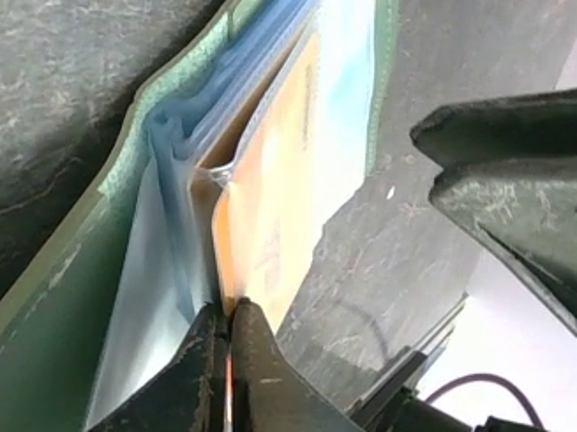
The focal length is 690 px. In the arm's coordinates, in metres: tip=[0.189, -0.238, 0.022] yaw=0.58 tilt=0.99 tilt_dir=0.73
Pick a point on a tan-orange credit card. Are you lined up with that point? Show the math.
Tan-orange credit card: pixel (265, 235)
Spot straight below the gripper: (163, 291)
Offset right in the picture ~ 0.019 m
Offset up in the picture ~ 0.010 m
Picture right, in the arm's axes = (cos(yaw), sin(yaw)) = (cos(0.58), sin(0.58)) = (0.836, 0.548)
Picture up, in the arm's axes = (-sin(yaw), cos(yaw)) = (-0.548, 0.836)
Move = offset right * picture right + offset up * picture up = 0.019 * (0.836, 0.548) + 0.010 * (-0.548, 0.836) = (0.010, 0.019) m
Target = tip + move = (0.189, -0.238) + (0.010, 0.019) = (0.199, -0.219) m
Length of the move = sqrt(0.010**2 + 0.019**2) = 0.021 m
Lined up (within 0.02 m)? 0.021 >= 0.02, so no
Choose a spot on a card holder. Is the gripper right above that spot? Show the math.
Card holder: pixel (18, 385)
Spot straight below the gripper: (163, 291)
Offset right in the picture ~ -0.043 m
Offset up in the picture ~ 0.018 m, after correcting for the viewing angle (in raw pixels, the point is below the landing spot)
Picture right, in the arm's axes = (cos(yaw), sin(yaw)) = (cos(0.58), sin(0.58)) = (0.836, 0.548)
Picture up, in the arm's axes = (-sin(yaw), cos(yaw)) = (-0.548, 0.836)
Move = offset right * picture right + offset up * picture up = -0.043 * (0.836, 0.548) + 0.018 * (-0.548, 0.836) = (-0.046, -0.009) m
Target = tip + move = (0.189, -0.238) + (-0.046, -0.009) = (0.143, -0.247) m
Length of the move = sqrt((-0.046)**2 + (-0.009)**2) = 0.047 m
Lined up (within 0.02 m)? 0.047 >= 0.02, so no
